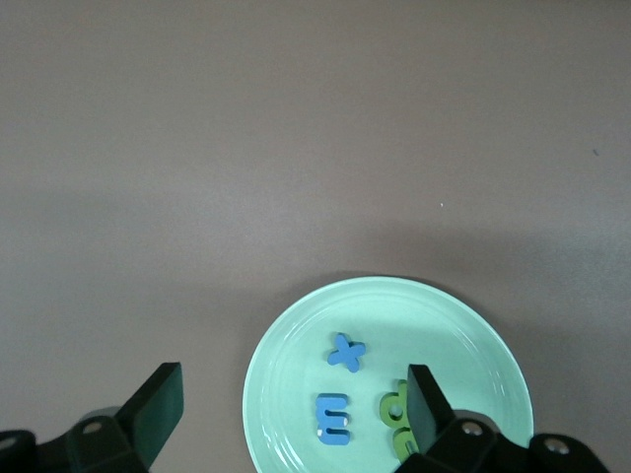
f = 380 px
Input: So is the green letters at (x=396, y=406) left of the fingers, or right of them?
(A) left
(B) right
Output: (B)
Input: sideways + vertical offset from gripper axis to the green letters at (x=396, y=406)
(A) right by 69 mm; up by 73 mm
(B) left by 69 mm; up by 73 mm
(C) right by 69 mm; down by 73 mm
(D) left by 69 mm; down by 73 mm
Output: (C)
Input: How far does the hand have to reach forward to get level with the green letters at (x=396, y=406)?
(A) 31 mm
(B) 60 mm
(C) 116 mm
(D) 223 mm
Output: (C)
